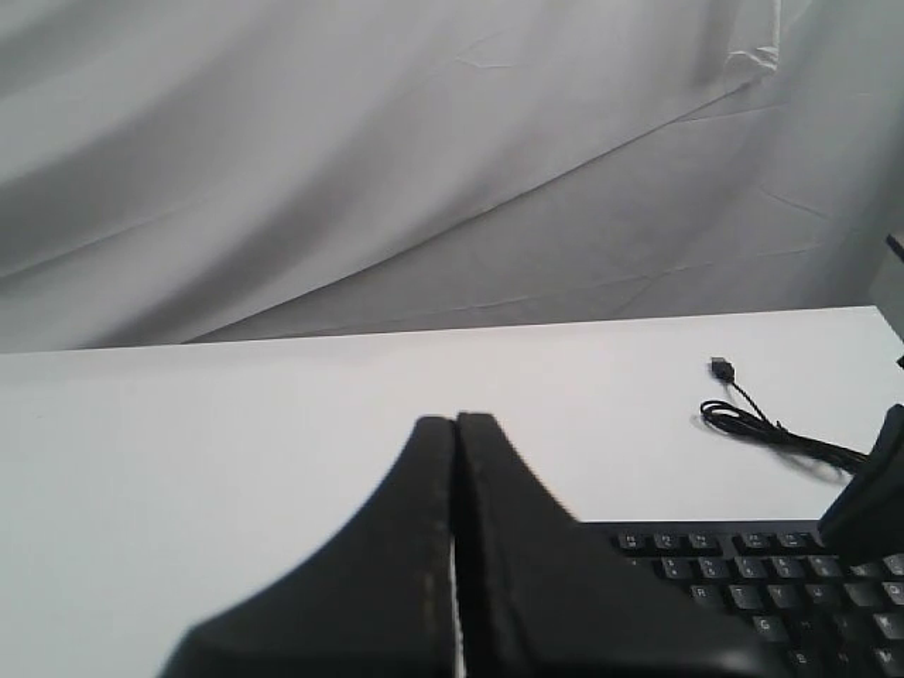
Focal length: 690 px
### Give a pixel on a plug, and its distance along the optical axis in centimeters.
(x=721, y=370), 42.0 cm

